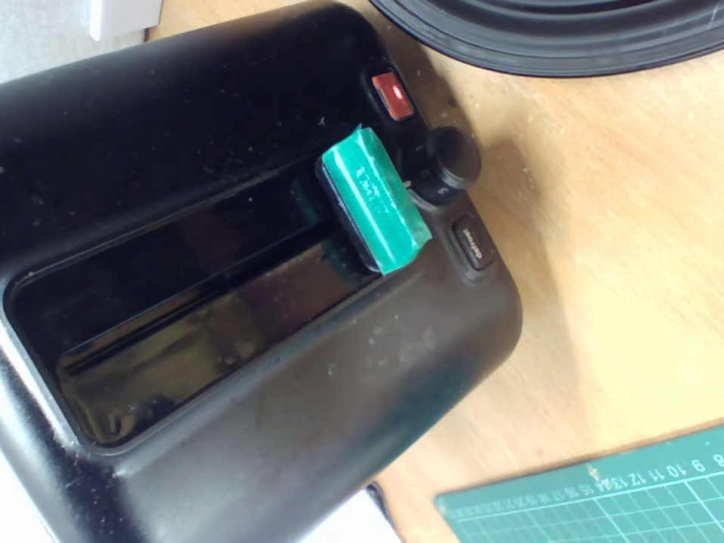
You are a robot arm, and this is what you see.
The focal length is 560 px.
What's the depth of the small black button seen at column 471, row 243 in this frame? Use a full sentence.

The small black button seen at column 471, row 243 appears at a camera distance of 292 mm.

distance the red button seen at column 392, row 96 and the lever seen at column 372, row 198
Use a full sentence.

The red button seen at column 392, row 96 and the lever seen at column 372, row 198 sit about 78 mm from each other.

Distance, the small black button seen at column 471, row 243 to the spot at column 385, row 426? Use a full sentence.

The distance from the small black button seen at column 471, row 243 to the spot at column 385, row 426 is 106 mm.

Determine whether the spot at column 458, row 508 is positioned farther from the camera than the lever seen at column 372, row 198. Yes or no?

yes

What is the depth value of the black knob seen at column 452, row 161? Use a full sentence.

The distance between the camera and the black knob seen at column 452, row 161 comes out to 274 mm.

Camera distance of the spot at column 541, row 157? Use a full sentence.

From the look of it, the spot at column 541, row 157 is 304 mm from the camera.

